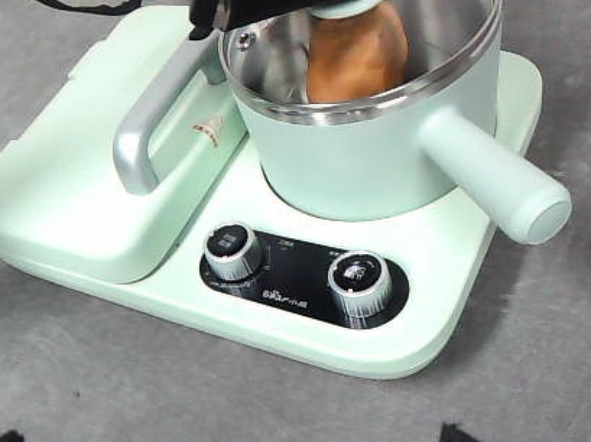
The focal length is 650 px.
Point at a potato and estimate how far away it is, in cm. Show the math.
Pixel: (356, 52)
Edge pixels: (307, 67), (406, 40)
Size in the image = √((406 - 307)² + (67 - 40)²) = 103 px
Real size ≈ 6.1 cm
Distance = focal length · real size / size in the image = 650 · 6.1 / 103 = 38.5 cm
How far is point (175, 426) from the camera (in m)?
0.416
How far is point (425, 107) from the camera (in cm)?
33.2
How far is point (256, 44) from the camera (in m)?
0.385
